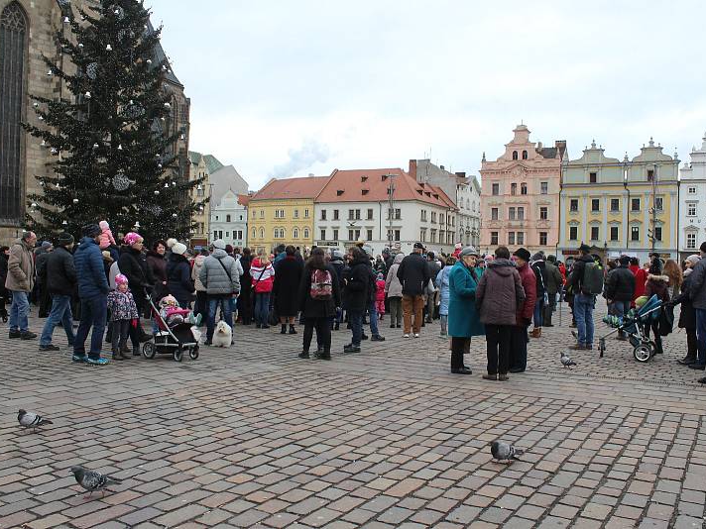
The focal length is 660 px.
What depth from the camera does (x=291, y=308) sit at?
14443 mm

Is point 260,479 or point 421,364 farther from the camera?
point 421,364

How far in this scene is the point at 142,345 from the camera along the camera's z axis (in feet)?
38.1

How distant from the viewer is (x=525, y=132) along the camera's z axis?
78528 mm

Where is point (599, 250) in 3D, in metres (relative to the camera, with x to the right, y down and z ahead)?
(27.93, -1.63, 74.29)

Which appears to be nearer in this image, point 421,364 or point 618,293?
point 421,364

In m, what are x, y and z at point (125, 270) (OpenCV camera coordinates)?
(-3.79, 0.11, 11.12)

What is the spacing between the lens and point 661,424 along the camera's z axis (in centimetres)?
672

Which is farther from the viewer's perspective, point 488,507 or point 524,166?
point 524,166

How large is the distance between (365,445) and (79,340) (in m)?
5.89

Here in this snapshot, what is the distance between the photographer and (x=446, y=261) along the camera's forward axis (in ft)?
53.9

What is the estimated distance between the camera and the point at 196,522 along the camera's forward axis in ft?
13.5

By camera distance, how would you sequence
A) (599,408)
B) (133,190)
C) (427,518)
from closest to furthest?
1. (427,518)
2. (599,408)
3. (133,190)

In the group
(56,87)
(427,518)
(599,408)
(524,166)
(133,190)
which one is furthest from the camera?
(524,166)

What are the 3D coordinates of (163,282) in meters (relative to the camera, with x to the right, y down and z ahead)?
(-3.58, 0.35, 12.56)

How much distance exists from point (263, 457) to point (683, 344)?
1199cm

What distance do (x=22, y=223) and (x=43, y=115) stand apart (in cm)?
349

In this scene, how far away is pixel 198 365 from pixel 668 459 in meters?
6.89

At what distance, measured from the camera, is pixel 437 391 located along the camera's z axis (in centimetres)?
834

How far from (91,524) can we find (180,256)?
28.8 feet

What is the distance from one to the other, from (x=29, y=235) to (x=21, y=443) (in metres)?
8.32

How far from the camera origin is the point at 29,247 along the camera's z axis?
13.3 meters

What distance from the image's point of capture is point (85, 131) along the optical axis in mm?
19727
